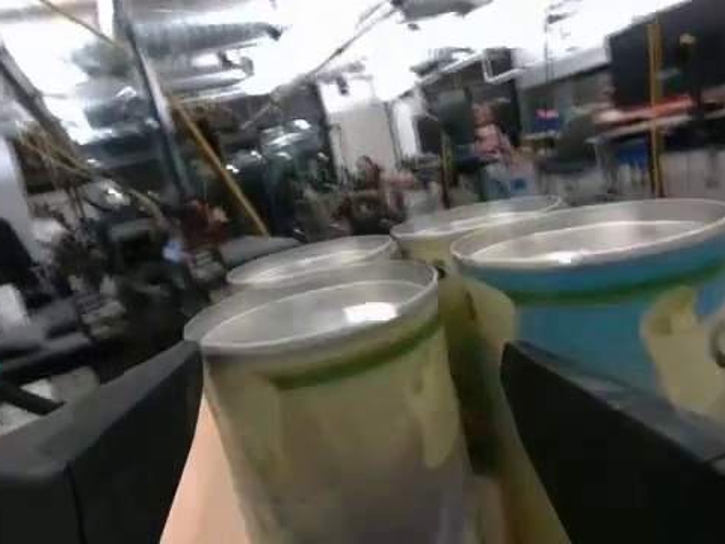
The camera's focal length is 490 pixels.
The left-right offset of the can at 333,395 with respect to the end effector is 0.6 cm to the left.
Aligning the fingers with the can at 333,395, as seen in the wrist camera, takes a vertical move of 1.0 cm down.
